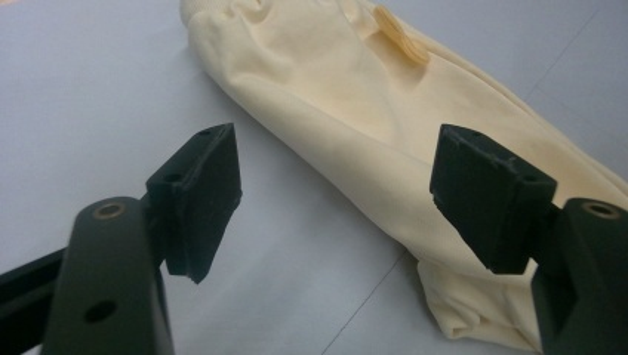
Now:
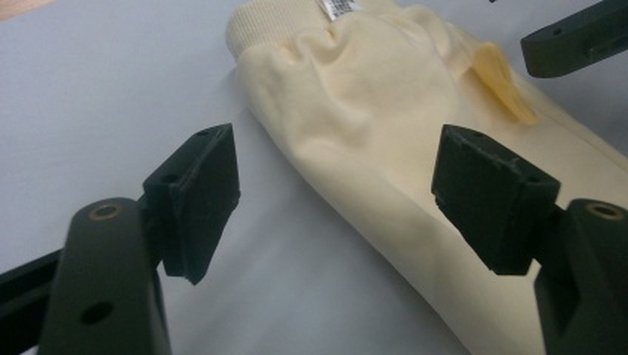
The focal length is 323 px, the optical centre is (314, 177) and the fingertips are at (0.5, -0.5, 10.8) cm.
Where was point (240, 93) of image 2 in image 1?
[193, 55]
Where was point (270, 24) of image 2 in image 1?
out of view
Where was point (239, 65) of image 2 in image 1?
[189, 29]
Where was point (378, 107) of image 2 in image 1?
[297, 53]
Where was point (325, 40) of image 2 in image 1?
[252, 5]
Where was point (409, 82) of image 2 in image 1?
[320, 33]
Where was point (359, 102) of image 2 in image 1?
[282, 50]
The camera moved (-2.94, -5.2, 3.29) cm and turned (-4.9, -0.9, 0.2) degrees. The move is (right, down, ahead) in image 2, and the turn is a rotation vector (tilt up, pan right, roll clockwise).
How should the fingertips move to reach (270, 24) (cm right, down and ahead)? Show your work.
Match in image 1: out of view, so can't triangulate
Depth by eye ≈ 14.2 cm
Right of the camera = (x − centre x) × depth ÷ focal length = (270 − 314) × 14.2 ÷ 323 = -1.9 cm
Down from the camera = (y − centre y) × depth ÷ focal length = (24 − 177) × 14.2 ÷ 323 = -6.7 cm
Offset = (right, down, depth) − fingertips = (-1.9, -6.7, 14.2) − (0.5, -0.5, 10.8) = (-2.4, -6.2, 3.4) cm
Between the fingers? no
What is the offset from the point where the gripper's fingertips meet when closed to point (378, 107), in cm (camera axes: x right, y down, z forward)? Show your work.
Match in image 1: (297, 53)
Lens distortion: small
With the camera's turn undone = (297, 53) rotated by (4.9, 0.9, -0.2) degrees = (301, 20)
Shift in y = 20 − 107 = -87 px
Pixels from centre = 20 − 177 = -157 px
Depth = (focal length × move down − pixels from centre × move ahead) ÷ shift = (323 × (-5.2) − (-157) × 3.29) ÷ (-87) = (-1679.6 − (-516.53)) ÷ (-87) = -1163.07 ÷ (-87) = 13.4 cm
Right of the camera = (x − centre x) × depth ÷ focal length = (378 − 314) × 13.4 ÷ 323 = 2.7 cm
Down from the camera = (y − centre y) × depth ÷ focal length = (107 − 177) × 13.4 ÷ 323 = -2.9 cm
Offset = (right, down, depth) − fingertips = (2.7, -2.9, 13.4) − (0.5, -0.5, 10.8) = (2.2, -2.4, 2.6) cm
Between the fingers? no
